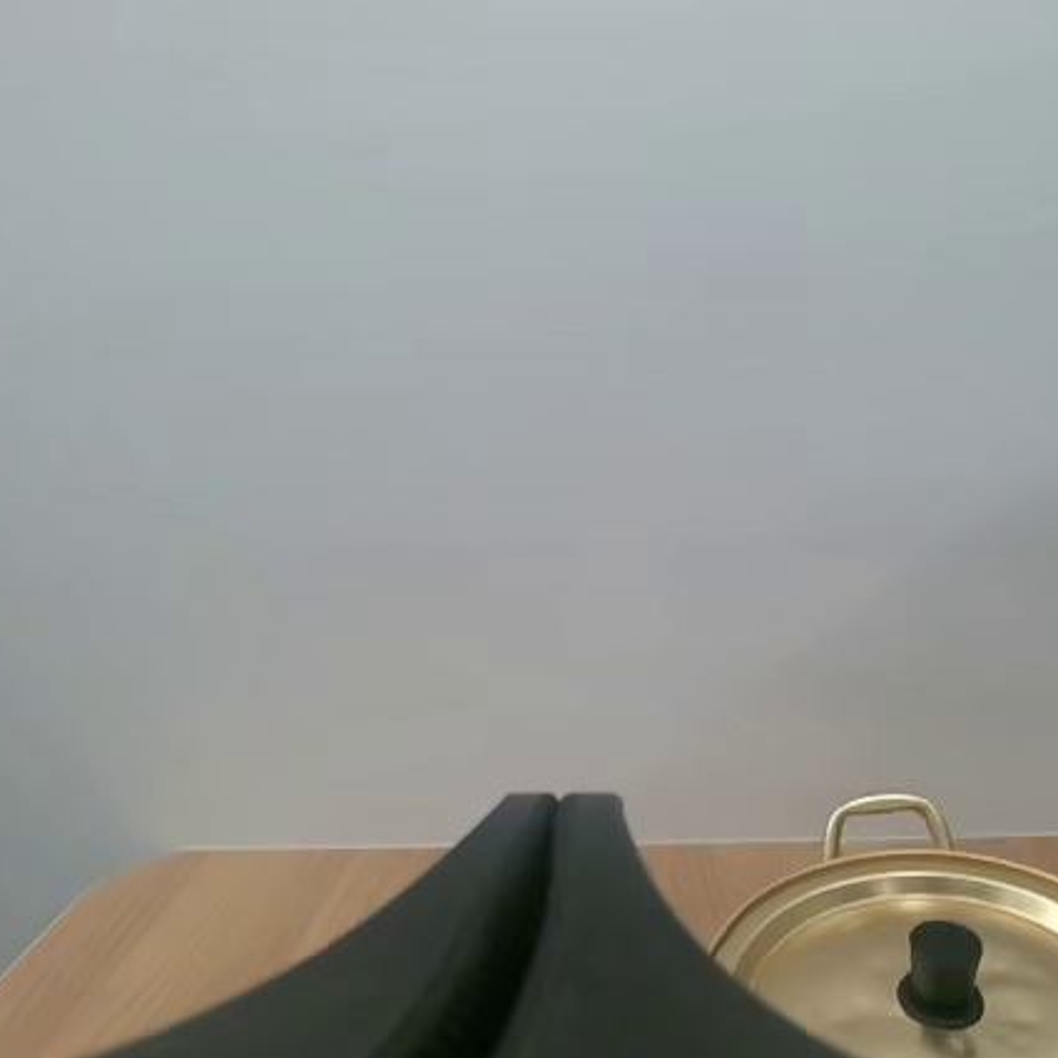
Longest visible extent of the small black knob? In millimeters, please. Answer: ~33 millimeters
Does the small black knob fit in 40 millimeters of space side to side? Answer: yes
What's the distance from my viewpoint to the small black knob? In millimeters, please. Answer: ~307 millimeters
